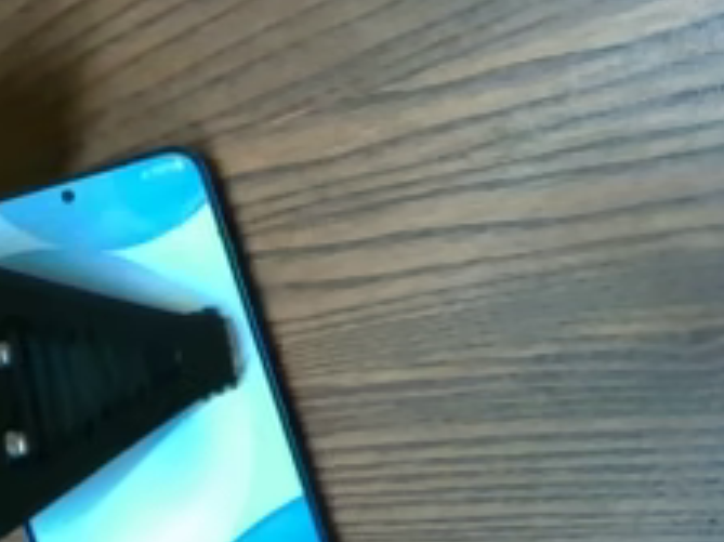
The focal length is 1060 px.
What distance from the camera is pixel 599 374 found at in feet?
0.849

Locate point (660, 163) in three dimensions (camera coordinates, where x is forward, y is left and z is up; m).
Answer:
(0.246, -0.065, 0.023)

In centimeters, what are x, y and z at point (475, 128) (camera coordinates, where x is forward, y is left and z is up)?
(26.1, -2.6, 3.4)

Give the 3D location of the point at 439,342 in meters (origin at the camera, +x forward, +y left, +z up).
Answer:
(0.273, -0.019, -0.018)

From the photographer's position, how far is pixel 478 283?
0.267m

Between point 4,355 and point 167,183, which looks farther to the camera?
point 167,183

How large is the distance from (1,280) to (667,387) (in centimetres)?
15.8

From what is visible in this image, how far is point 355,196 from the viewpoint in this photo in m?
0.277

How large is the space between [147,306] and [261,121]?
59mm

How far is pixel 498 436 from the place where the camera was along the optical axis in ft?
0.891

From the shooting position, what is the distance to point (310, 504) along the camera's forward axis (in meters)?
0.285

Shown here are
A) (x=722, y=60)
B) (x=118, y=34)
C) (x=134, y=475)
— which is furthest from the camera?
(x=118, y=34)

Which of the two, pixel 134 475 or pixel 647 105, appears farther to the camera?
pixel 134 475

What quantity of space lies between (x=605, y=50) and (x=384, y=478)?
0.401ft

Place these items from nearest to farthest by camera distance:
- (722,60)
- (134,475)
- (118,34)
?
(722,60) < (134,475) < (118,34)

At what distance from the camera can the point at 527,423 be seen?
268mm

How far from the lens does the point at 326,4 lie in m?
0.271

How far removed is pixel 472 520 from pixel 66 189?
0.138 metres

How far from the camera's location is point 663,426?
0.255 meters

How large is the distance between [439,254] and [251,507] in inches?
3.31

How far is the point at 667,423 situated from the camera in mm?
254

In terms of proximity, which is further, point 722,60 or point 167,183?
point 167,183

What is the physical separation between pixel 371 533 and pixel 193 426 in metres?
0.058
